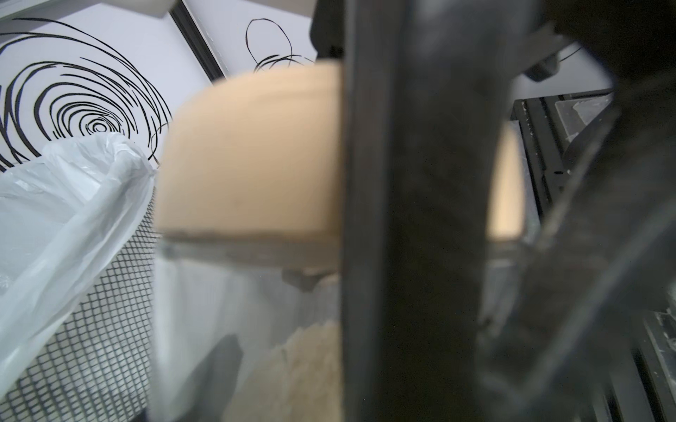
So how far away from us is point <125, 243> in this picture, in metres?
0.127
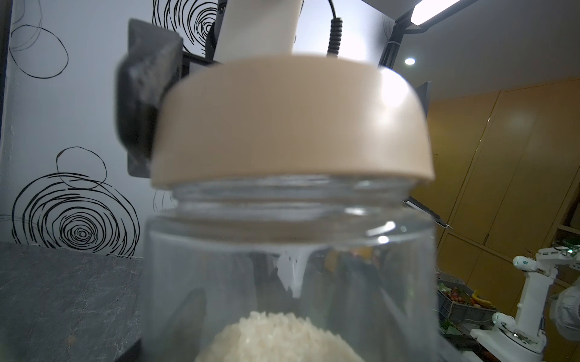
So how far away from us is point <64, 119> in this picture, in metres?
0.548
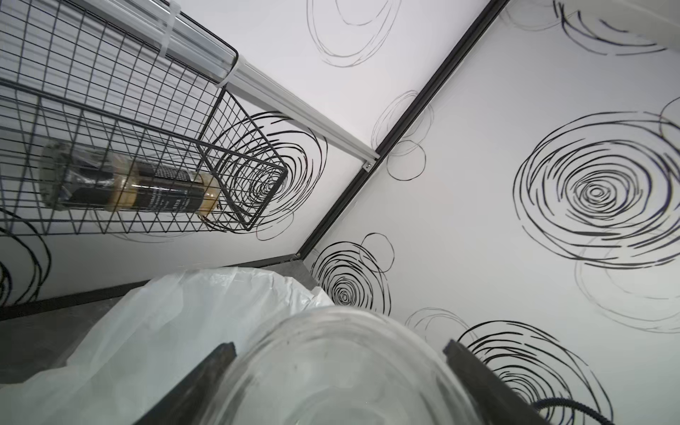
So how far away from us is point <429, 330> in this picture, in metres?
0.672
